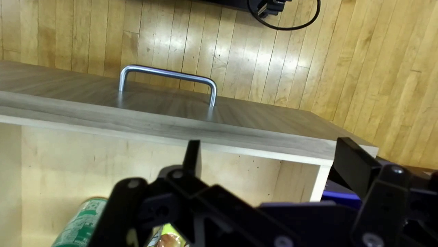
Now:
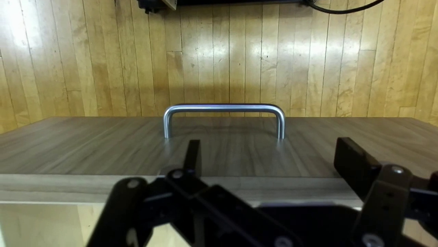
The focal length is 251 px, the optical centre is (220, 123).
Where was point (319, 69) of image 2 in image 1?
[262, 75]
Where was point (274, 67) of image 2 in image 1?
[224, 66]
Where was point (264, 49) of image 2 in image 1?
[218, 48]
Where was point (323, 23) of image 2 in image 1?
[272, 36]
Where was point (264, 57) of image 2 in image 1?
[217, 55]
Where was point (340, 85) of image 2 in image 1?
[278, 93]
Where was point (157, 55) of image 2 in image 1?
[113, 32]
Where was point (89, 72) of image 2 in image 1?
[33, 34]
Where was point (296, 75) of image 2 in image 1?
[243, 77]
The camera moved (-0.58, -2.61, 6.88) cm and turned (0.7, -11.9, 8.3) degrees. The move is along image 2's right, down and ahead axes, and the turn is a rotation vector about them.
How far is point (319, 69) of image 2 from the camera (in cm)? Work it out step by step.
In image 1: (262, 75)
Lens distortion: small
Corrected for the turn = (262, 75) rotated by (-0.7, 11.9, -8.3) degrees = (310, 66)
Parallax in x = 310 - 319 = -9 px, too small to triangulate
Depth ≈ 94.0 cm
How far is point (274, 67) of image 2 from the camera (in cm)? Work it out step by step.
In image 1: (224, 66)
Lens distortion: small
Corrected for the turn = (224, 66) rotated by (-0.7, 11.9, -8.3) degrees = (268, 64)
Parallax in x = 268 - 274 = -6 px, too small to triangulate
Depth ≈ 94.6 cm
